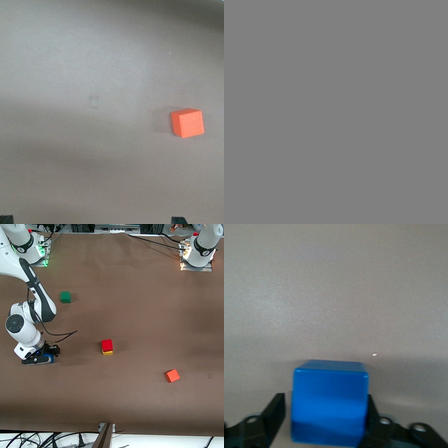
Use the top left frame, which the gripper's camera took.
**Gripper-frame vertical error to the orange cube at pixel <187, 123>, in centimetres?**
2.5 cm up.

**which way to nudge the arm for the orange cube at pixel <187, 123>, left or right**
Right.

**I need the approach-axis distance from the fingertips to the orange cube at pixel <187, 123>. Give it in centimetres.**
Approximately 39.1 cm.

